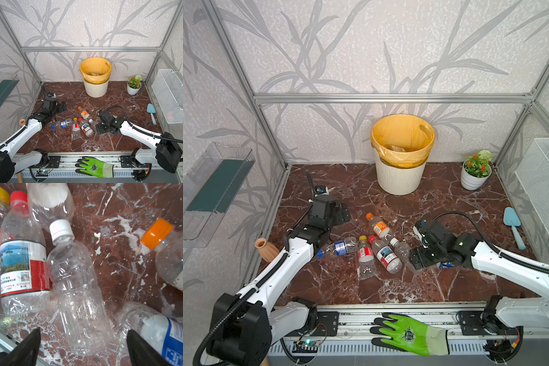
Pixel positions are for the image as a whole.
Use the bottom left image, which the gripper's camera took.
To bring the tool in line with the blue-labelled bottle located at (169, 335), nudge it right.
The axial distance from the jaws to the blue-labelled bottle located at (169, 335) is 0.013 metres.
